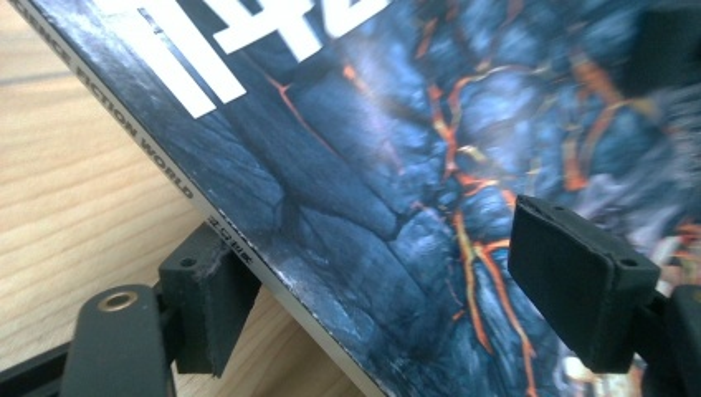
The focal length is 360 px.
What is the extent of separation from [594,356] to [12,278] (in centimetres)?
16.9

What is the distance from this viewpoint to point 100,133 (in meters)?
0.17

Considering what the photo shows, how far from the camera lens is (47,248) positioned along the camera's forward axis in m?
0.13

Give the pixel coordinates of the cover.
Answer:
[372, 149]

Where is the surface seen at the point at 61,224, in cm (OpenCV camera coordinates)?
(-11.2, 1.0, 13.8)

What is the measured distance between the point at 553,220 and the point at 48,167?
0.19 m

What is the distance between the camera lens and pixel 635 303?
0.195ft

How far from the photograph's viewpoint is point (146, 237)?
14.5 cm

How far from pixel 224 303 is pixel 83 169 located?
0.13 meters

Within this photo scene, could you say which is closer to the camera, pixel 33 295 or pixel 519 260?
pixel 519 260

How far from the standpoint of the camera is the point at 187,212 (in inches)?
6.22

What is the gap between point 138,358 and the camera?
47 millimetres

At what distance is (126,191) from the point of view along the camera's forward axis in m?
0.16

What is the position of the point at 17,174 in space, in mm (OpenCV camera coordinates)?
(-135, -10, 145)

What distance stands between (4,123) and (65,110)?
0.075ft

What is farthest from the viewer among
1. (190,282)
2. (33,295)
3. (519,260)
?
(33,295)

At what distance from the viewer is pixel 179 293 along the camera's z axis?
6.1 centimetres

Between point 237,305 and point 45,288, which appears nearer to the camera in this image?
point 237,305
